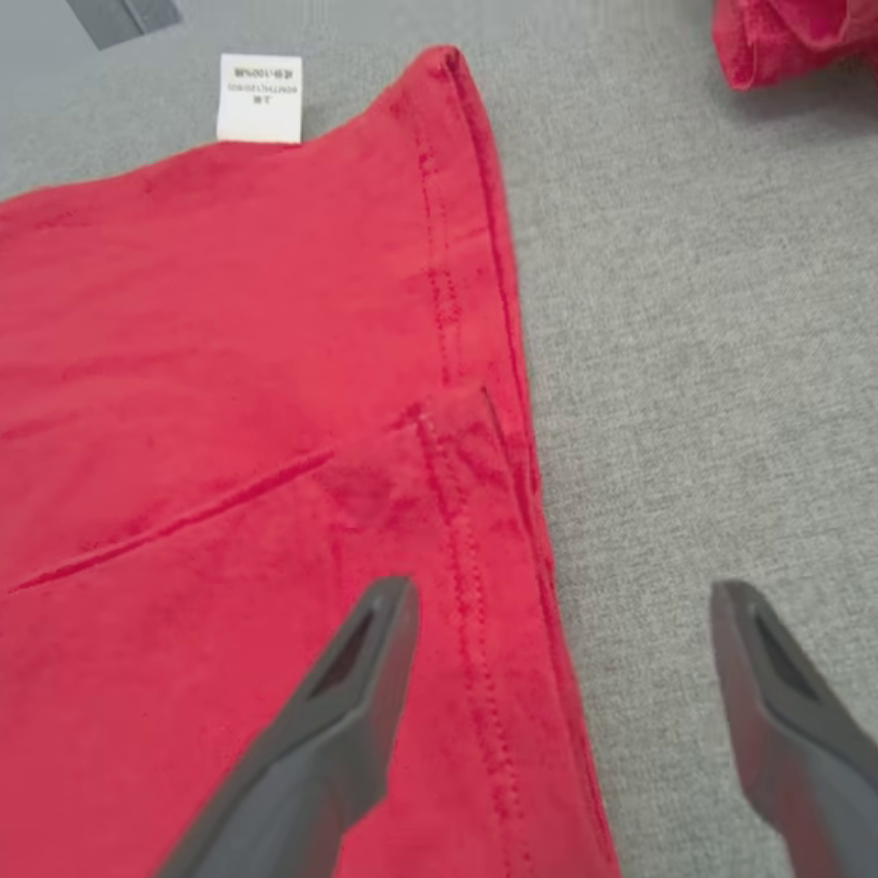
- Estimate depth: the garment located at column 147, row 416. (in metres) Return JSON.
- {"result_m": 0.188}
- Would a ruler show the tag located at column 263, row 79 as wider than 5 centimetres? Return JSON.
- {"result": false}
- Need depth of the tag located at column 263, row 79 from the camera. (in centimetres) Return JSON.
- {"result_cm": 23.7}
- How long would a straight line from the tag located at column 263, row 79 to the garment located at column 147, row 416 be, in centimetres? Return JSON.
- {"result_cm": 12.6}
